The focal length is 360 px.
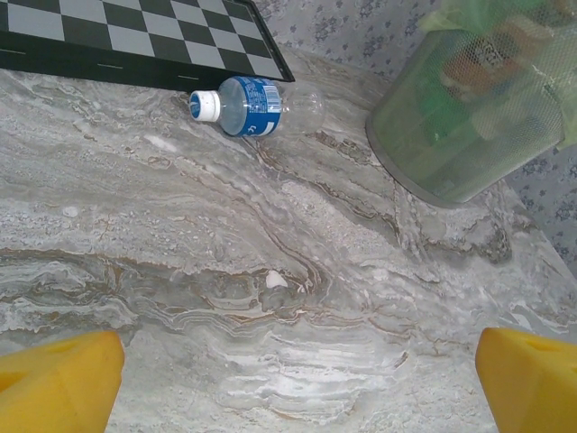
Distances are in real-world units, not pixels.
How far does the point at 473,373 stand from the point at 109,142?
0.440 meters

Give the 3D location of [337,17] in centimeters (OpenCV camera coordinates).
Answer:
(7.9, -35.0, 61.6)

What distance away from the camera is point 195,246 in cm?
31.1

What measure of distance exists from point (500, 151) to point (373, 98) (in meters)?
0.265

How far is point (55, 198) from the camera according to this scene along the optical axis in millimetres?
278

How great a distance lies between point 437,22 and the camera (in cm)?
42.9

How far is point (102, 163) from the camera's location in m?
0.313

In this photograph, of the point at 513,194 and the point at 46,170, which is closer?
the point at 46,170

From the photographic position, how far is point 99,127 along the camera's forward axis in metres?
0.333

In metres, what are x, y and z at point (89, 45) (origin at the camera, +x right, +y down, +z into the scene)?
(-0.191, -0.161, 0.329)

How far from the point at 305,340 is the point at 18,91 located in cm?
33.9

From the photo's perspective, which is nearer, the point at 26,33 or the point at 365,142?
the point at 26,33

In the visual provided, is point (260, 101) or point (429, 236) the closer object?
point (260, 101)

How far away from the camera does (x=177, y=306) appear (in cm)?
27.5

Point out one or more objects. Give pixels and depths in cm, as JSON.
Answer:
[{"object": "bare table", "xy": [297, 379], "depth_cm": 28.7}, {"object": "bin", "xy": [469, 126], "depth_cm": 42.2}]

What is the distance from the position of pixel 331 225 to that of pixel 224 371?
0.656ft

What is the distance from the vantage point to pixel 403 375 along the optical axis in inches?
13.20

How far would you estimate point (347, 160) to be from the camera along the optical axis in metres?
0.489
